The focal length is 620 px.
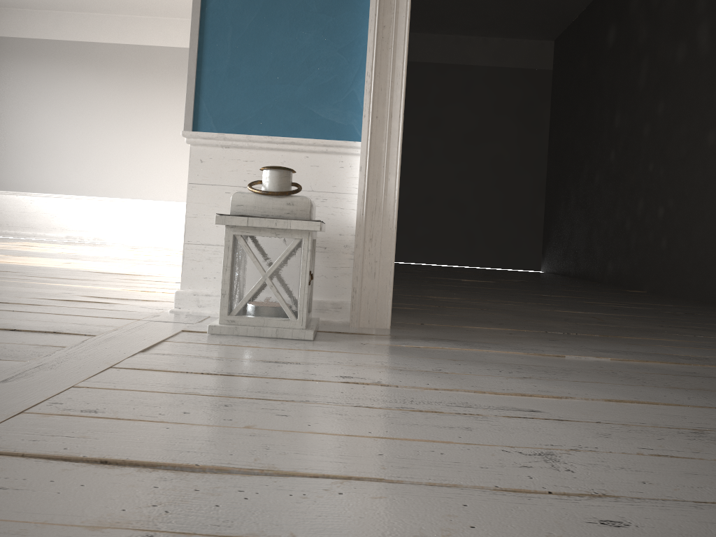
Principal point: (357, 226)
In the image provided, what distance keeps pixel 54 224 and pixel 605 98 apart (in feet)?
22.4

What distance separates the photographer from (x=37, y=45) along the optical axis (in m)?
8.12

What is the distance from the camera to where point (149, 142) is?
8077 millimetres

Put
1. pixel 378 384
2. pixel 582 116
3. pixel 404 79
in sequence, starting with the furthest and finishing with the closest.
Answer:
pixel 582 116
pixel 404 79
pixel 378 384

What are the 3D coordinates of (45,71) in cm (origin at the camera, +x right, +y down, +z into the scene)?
(-409, -203, 811)

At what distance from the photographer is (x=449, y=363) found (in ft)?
4.85

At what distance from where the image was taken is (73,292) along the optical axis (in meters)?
2.42

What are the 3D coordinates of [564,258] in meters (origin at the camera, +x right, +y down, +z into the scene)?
(2.36, 0.37, 7.06)

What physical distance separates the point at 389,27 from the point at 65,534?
5.72ft

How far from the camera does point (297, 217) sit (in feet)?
5.59

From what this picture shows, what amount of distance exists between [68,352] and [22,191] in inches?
306

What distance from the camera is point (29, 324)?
1.62 meters

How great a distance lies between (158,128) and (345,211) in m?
6.70

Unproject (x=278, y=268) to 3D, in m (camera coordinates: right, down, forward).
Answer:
(-0.22, 0.12, 1.72)

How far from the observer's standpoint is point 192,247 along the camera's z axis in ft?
6.63

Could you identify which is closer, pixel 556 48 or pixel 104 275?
pixel 104 275

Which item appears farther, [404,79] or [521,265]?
[521,265]

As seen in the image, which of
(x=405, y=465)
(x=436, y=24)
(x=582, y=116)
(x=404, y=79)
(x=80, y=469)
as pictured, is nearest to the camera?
(x=80, y=469)

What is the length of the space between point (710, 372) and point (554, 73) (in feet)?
22.7

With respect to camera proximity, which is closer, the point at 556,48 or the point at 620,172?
the point at 620,172

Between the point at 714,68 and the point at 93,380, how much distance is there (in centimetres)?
443

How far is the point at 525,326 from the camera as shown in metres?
2.25

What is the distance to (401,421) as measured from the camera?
984mm
